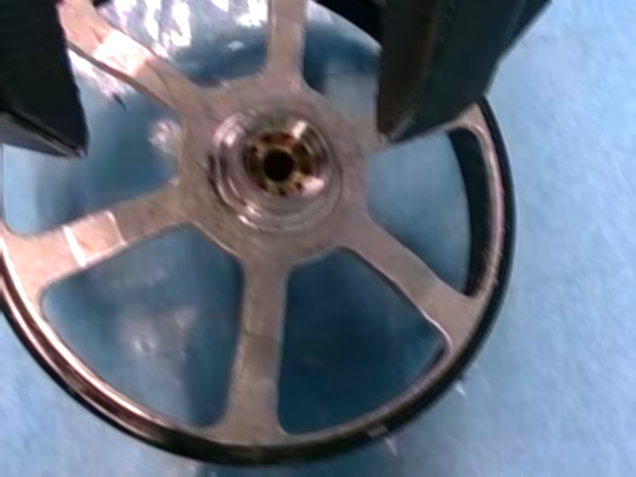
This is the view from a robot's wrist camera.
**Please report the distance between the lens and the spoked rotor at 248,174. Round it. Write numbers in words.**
Eleven centimetres.

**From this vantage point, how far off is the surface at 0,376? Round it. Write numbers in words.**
Thirteen centimetres.

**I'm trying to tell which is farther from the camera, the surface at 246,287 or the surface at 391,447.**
The surface at 391,447.

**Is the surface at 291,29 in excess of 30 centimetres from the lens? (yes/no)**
No.

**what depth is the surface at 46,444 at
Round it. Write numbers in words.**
Thirteen centimetres.

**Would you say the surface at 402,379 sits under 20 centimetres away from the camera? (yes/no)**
Yes.

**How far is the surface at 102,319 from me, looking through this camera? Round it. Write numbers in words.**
Thirteen centimetres.

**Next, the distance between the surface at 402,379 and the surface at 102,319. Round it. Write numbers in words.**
Five centimetres.

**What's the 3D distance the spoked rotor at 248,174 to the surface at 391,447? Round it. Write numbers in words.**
Six centimetres.

